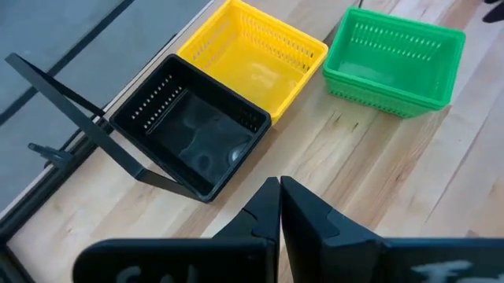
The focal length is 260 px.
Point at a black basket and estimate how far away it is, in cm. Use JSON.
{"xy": [194, 126], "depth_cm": 36.1}
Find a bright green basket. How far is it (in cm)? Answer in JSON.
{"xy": [390, 66], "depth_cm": 39.7}
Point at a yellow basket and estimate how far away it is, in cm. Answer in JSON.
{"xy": [257, 55], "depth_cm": 39.7}
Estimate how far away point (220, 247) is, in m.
0.035
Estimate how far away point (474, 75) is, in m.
0.379
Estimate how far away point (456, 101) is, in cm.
36.9
